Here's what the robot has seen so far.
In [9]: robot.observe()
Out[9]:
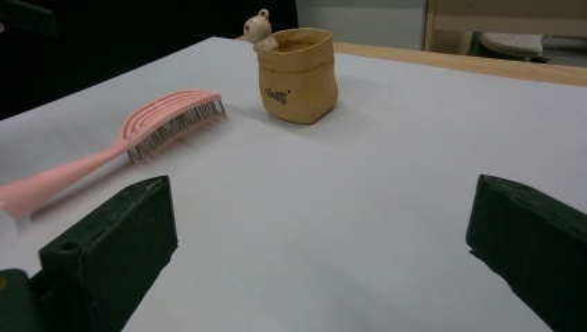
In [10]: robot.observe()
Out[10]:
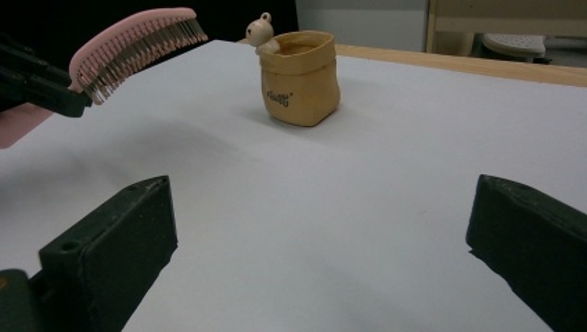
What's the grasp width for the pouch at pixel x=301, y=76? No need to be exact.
About 7 centimeters.

